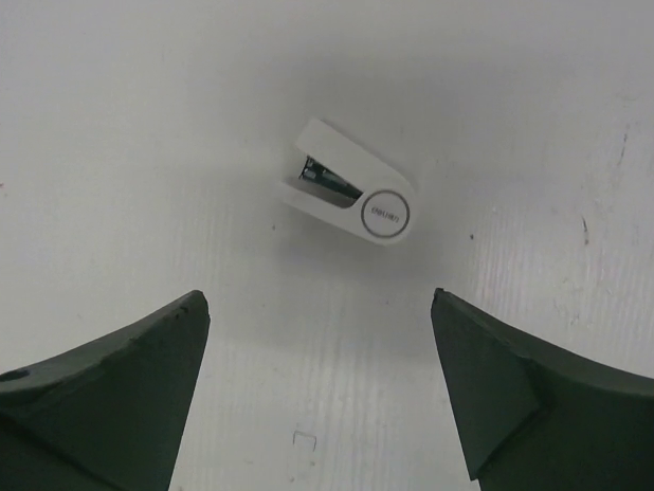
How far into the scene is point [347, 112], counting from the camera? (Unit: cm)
20.3 cm

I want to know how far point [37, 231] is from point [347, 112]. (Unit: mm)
194 mm

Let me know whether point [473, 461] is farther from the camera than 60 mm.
Yes

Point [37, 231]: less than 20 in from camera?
Yes

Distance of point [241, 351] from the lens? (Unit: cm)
22.6 cm

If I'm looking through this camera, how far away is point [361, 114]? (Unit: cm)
20.2 cm

